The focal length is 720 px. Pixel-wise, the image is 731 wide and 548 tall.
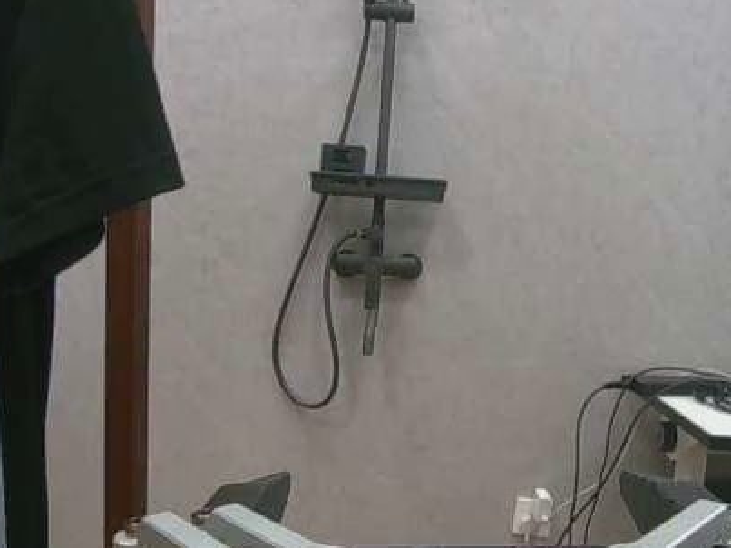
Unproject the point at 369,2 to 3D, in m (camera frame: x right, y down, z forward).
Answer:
(0.010, -0.548, 1.488)

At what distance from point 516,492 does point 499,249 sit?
1.812ft

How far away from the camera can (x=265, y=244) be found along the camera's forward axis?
160.4cm

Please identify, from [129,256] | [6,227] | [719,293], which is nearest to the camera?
[6,227]

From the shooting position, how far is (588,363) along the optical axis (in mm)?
1553

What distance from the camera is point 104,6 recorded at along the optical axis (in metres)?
0.403

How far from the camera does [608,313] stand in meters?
1.545

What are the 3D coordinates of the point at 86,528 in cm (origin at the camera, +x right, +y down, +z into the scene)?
(-64.4, 59.0, 166.1)

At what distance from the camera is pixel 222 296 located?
1.617 m

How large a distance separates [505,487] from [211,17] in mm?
1217

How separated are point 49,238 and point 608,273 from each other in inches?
53.23

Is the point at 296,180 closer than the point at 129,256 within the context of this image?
No

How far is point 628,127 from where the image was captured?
152.5cm

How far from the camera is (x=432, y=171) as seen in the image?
1.567 m

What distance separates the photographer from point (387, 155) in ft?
4.975

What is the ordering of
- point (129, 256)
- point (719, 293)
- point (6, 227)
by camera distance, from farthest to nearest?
point (719, 293)
point (129, 256)
point (6, 227)

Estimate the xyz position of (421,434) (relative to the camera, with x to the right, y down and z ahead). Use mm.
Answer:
(128, 363, 1592)

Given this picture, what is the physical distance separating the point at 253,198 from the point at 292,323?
0.288 m

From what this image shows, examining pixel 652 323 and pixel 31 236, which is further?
pixel 652 323

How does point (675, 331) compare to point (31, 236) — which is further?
point (675, 331)

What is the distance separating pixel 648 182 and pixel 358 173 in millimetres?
629

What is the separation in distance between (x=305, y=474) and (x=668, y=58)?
1210 millimetres

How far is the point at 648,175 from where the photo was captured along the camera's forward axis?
1525mm
